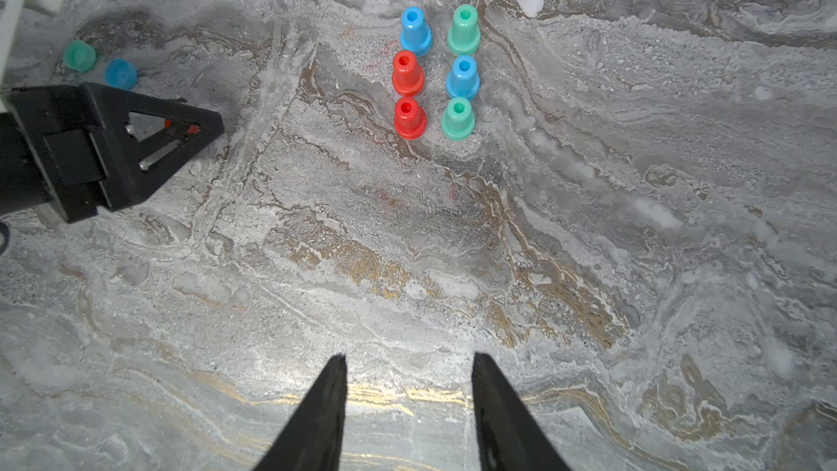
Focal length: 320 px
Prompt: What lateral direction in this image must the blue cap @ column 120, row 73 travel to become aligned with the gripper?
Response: right

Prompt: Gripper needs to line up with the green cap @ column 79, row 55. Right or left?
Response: left

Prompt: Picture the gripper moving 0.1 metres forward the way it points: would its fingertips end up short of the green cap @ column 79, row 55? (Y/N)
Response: Y

